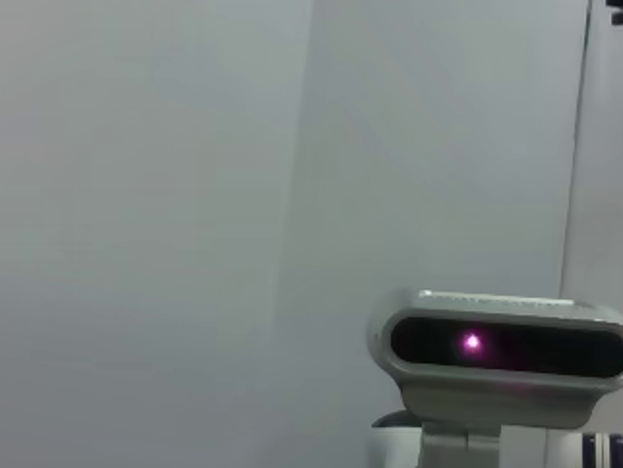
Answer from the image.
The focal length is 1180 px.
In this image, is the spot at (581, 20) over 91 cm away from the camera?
Yep
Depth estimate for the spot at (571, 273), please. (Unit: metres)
1.423 m
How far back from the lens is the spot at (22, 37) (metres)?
0.847 m
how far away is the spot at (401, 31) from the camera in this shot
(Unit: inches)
58.7 in
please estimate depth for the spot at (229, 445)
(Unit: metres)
0.840 m
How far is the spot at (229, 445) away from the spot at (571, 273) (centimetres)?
69.4 cm
